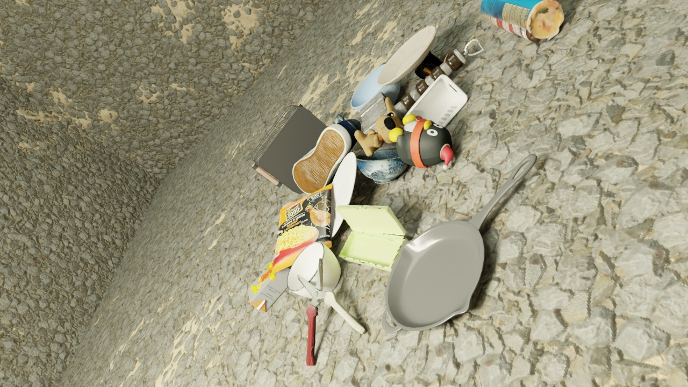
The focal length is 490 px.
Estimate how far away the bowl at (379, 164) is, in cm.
105.9
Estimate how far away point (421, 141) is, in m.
0.916
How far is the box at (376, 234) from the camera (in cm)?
95.5
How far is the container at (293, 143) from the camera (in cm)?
144.6
